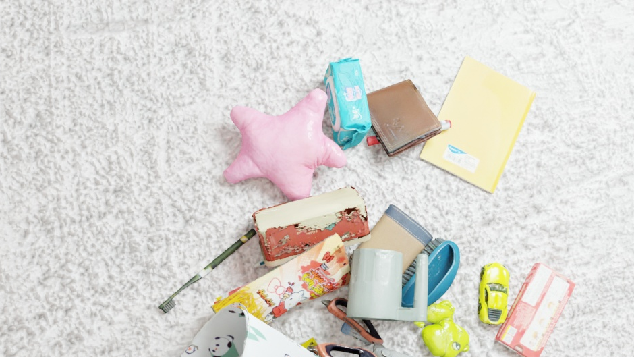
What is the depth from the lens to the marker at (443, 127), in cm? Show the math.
Edge pixels: (366, 141), (451, 123)
Physical span across the line of sight ≈ 14.5 cm
Apparent span = √((451 - 366)² + (141 - 123)²) = 87 px
Focal length ≈ 620 px
Distance = focal length · physical span / apparent span = 620 · 14.5 / 87 = 103.3 cm
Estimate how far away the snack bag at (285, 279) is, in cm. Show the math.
Edge pixels: (215, 312), (343, 242)
Physical span across the line of sight ≈ 21.8 cm
Apparent span = √((343 - 215)² + (312 - 242)²) = 146 px
Distance = focal length · physical span / apparent span = 620 · 21.8 / 146 = 92.6 cm
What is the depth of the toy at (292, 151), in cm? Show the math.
Edge pixels: (230, 163), (346, 163)
Physical span across the line of sight ≈ 18.1 cm
Apparent span = 346 - 230 = 116 px
Distance = focal length · physical span / apparent span = 620 · 18.1 / 116 = 96.7 cm
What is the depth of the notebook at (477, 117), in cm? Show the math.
Edge pixels: (502, 74), (455, 176)
Physical span across the line of sight ≈ 19.4 cm
Apparent span = √((502 - 455)² + (176 - 74)²) = 112 px
Distance = focal length · physical span / apparent span = 620 · 19.4 / 112 = 107.4 cm
